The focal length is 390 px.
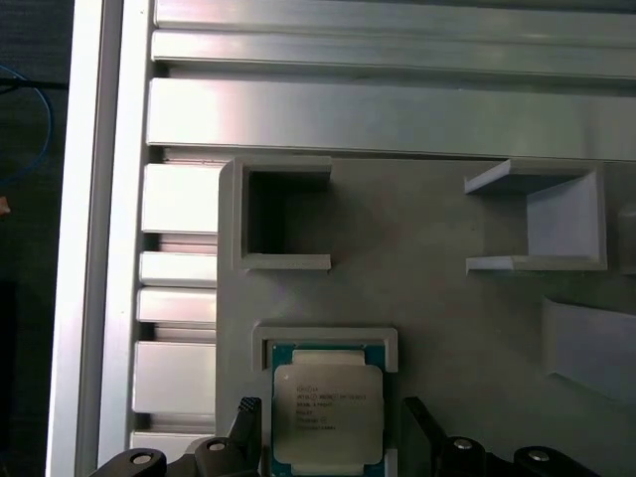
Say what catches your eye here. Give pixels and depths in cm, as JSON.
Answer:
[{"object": "shallow grey holder", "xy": [325, 338], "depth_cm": 15.6}, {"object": "cpu", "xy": [325, 407], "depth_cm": 15.0}]

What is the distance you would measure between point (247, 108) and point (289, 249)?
0.067 meters

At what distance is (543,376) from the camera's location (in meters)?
0.168

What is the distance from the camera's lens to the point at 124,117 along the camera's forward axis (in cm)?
17.7

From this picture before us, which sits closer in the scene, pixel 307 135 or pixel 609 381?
pixel 609 381

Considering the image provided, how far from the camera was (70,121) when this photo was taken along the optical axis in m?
0.176

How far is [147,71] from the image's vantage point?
0.587 feet

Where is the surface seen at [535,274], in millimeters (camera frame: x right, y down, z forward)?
(94, 14, 169)

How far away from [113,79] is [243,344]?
13.5 cm

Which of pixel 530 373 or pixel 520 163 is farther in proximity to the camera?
pixel 530 373

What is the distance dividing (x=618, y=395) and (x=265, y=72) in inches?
7.41

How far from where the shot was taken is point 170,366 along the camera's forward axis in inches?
6.82

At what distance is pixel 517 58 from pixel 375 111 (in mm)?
71

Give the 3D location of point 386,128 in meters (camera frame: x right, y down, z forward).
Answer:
(0.031, -0.052, 0.178)

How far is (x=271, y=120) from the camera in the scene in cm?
17.8

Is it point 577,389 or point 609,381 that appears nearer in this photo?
point 609,381

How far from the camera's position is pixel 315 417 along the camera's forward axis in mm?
150

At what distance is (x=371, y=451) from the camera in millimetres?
151
